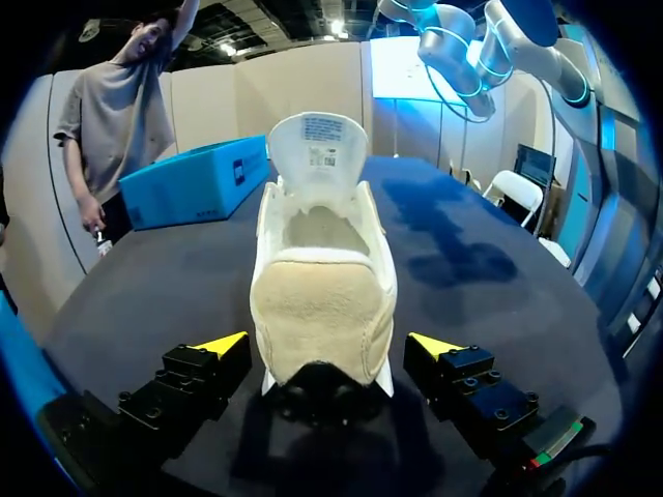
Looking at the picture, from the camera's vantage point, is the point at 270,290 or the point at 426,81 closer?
the point at 270,290

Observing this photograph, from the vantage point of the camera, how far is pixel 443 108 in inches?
61.86

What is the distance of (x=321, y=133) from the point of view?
0.15m

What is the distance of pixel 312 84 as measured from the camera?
5.971ft

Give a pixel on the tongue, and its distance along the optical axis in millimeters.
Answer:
(318,139), 158 millimeters

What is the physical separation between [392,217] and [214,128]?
256.6cm

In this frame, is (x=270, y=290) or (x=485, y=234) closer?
(x=270, y=290)

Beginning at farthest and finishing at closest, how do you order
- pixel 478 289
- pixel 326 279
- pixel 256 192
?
pixel 256 192 > pixel 478 289 > pixel 326 279

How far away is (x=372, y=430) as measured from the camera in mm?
111

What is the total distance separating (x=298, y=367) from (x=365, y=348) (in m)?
0.03

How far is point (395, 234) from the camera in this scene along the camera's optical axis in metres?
0.33

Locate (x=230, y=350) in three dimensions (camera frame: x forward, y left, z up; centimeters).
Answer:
(8.2, 4.3, -4.2)

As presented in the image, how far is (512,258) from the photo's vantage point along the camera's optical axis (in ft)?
0.86

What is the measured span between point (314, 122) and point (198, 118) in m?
2.59

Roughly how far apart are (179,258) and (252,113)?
2.52 meters

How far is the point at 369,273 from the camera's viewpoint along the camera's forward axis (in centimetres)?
7.5

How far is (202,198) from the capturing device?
0.36 m

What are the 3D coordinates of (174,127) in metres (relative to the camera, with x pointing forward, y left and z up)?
(1.613, 1.654, 1.344)
